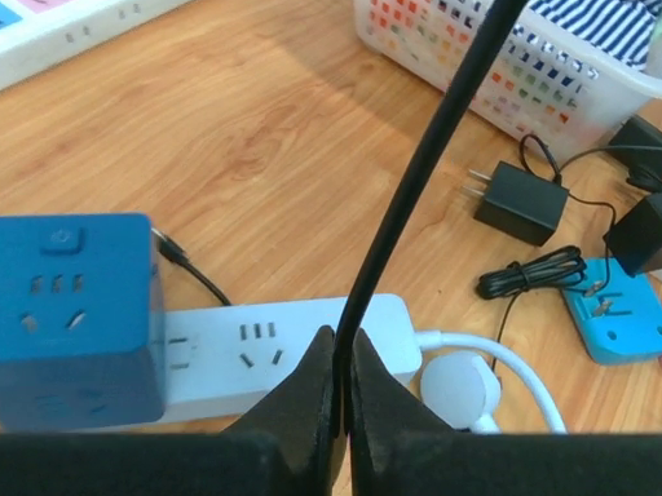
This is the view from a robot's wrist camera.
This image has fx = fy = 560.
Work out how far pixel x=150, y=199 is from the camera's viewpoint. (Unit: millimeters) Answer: roughly 321 millimeters
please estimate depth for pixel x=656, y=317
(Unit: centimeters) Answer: roughly 32.6 centimeters
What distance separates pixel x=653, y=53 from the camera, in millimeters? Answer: roughly 454 millimeters
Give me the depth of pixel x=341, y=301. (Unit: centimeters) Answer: roughly 27.3 centimeters
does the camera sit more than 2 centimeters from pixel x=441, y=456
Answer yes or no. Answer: yes
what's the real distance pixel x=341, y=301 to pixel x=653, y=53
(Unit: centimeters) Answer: roughly 36.8 centimeters
